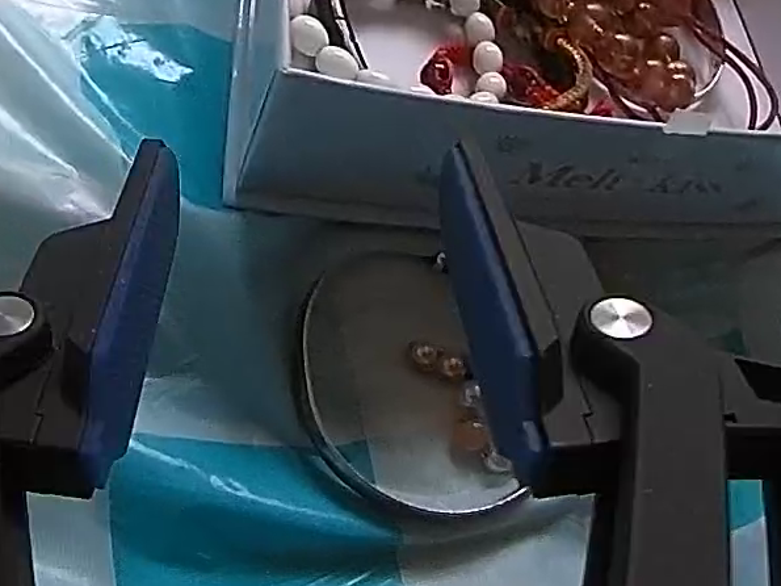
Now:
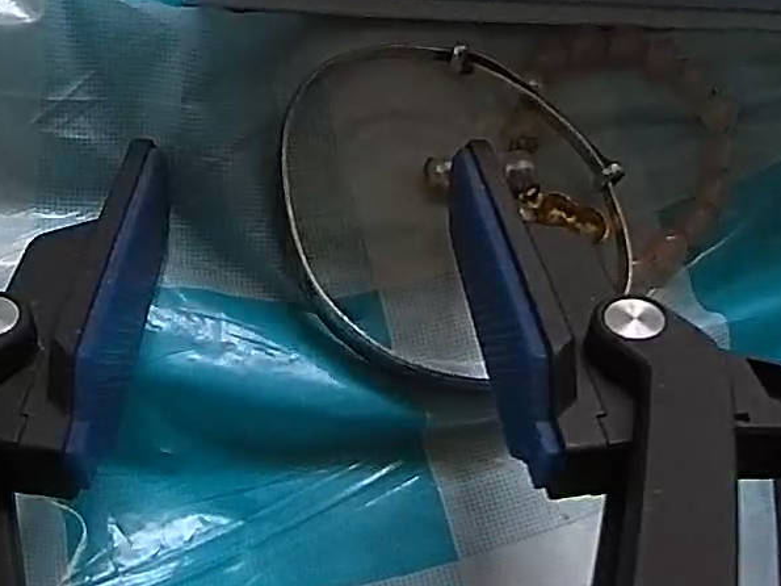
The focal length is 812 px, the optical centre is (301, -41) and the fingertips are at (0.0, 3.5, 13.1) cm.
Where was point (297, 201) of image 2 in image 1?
[311, 365]
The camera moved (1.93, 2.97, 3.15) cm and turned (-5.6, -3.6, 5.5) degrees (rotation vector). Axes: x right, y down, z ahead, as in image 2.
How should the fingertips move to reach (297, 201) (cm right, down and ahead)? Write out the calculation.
Match in image 1: (311, 365)
Lens distortion: noticeable, but triangulation still works here
Corrected for the turn = (311, 365) rotated by (5.6, 3.6, -5.5) degrees = (394, 267)
Parallax in x = 394 - 297 = 97 px
Pixels from centre = 394 - 301 = 93 px
Depth = (focal length · move right - pixels from centre · move ahead) / parallax = (812 · 1.93 - 93 · 3.15) / 97 = (1567.16 - 292.95) / 97 = 1274.21 / 97 = 13.1 cm
Right of the camera ≈ -0.1 cm
Down from the camera ≈ 4.1 cm
From the fingertips = (right, down, depth) - fingertips = (-0.1, 4.1, 13.1) - (0.0, 3.5, 13.1) = (-0.1, 0.6, 0.0) cm
Between the fingers? yes
